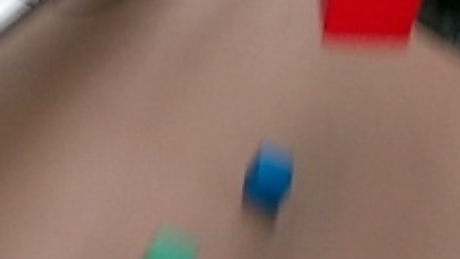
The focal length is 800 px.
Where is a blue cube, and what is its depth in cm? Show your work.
Position in the image: (270, 169)
Opposite edges: (255, 207), (283, 150)
Apparent span = sqrt((283 - 255)**2 + (207 - 150)**2) = 64 px
True span ~ 8.5 cm
Distance = focal length * true span / apparent span = 800 * 8.5 / 64 = 106.2 cm
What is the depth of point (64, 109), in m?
1.01
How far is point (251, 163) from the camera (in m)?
1.10
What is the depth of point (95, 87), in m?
1.07
